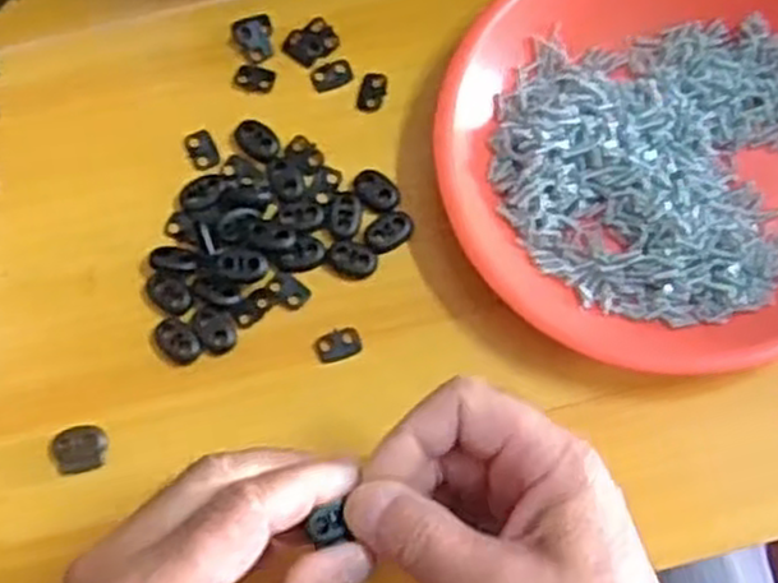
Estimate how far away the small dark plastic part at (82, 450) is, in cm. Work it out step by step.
Endpoints: (47, 450), (108, 450)
Physical size ≈ 2.5 cm
Size in pixels = 108 - 47 = 61 px
Focal length ≈ 970 px
Distance = focal length × physical size / size in pixels = 970 × 2.5 / 61 = 39.8 cm
